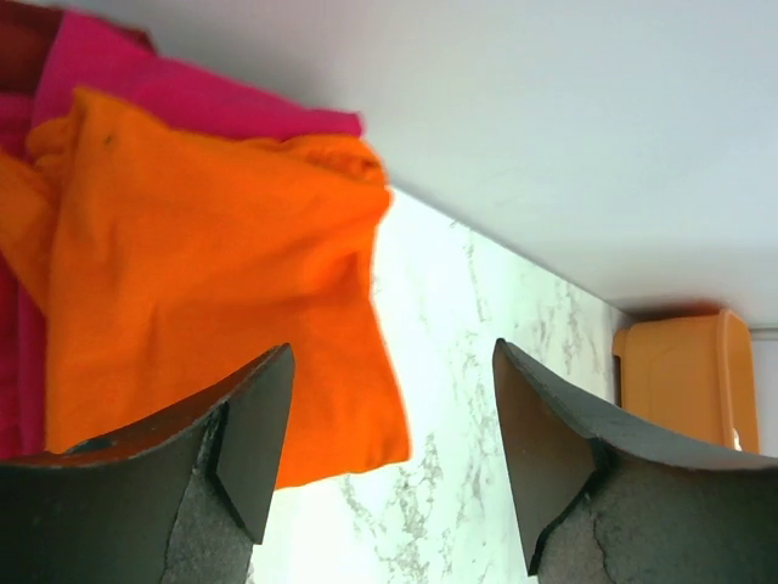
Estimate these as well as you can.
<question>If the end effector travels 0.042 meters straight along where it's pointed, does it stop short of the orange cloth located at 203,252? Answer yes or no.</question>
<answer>yes</answer>
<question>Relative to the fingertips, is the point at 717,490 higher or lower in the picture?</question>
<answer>lower</answer>
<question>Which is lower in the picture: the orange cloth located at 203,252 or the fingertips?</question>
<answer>the fingertips</answer>
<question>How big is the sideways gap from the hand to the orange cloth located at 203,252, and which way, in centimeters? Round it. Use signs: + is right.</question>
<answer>-9</answer>
